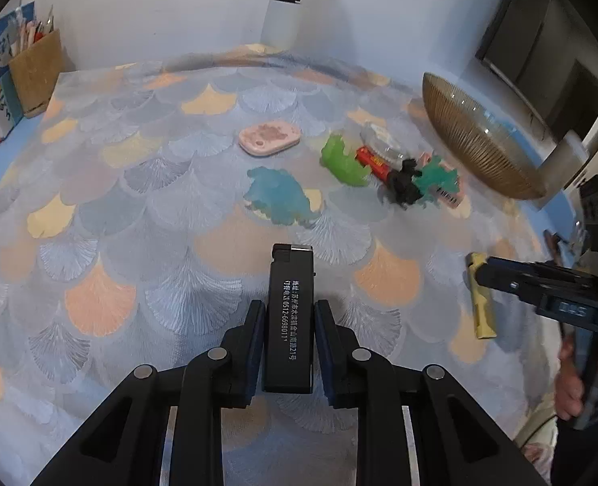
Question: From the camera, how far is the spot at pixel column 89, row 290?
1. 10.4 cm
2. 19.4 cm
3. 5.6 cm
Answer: 1

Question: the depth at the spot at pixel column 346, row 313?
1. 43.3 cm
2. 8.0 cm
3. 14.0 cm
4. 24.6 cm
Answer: 3

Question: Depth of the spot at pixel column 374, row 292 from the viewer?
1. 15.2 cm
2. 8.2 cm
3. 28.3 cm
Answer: 1

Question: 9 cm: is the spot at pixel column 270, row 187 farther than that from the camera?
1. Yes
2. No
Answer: 1

